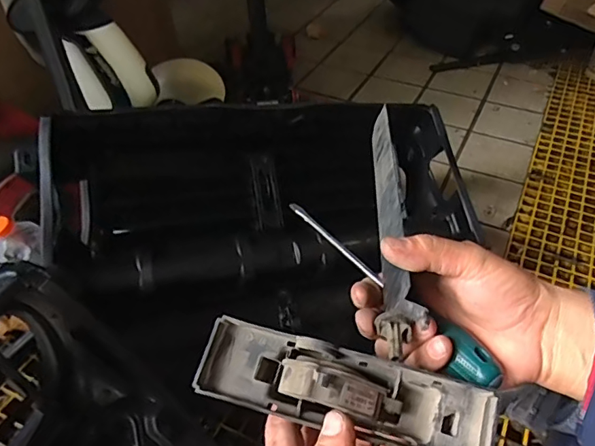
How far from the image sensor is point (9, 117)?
1.169 meters

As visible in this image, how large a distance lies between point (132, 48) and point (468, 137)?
3.461ft

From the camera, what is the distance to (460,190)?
103.3cm

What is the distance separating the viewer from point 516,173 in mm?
1447

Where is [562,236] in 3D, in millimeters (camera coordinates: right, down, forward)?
(682, 34, 1238)

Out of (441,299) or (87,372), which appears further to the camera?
(87,372)

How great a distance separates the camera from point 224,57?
6.542 ft

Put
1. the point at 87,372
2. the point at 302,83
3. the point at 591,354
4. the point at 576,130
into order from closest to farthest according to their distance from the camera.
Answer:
1. the point at 591,354
2. the point at 87,372
3. the point at 576,130
4. the point at 302,83

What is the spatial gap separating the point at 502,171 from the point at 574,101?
0.570 m

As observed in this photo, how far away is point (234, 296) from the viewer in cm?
91.8

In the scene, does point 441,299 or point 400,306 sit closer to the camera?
point 400,306

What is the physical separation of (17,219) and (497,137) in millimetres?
1370

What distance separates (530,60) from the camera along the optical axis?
1956 millimetres

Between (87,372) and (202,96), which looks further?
(202,96)

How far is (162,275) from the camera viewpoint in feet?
2.816

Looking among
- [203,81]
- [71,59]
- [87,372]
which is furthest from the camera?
[203,81]

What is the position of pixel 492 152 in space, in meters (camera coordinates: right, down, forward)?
(0.615, -0.222, 1.528)

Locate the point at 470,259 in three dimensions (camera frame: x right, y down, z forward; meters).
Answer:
(0.113, 0.024, 0.318)

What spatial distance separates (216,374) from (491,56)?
202.6 cm

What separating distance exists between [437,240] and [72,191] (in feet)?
3.027

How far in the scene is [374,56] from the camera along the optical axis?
6.656 ft

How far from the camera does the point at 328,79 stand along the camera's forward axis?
1.950 m

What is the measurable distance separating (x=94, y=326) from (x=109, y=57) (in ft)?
2.307
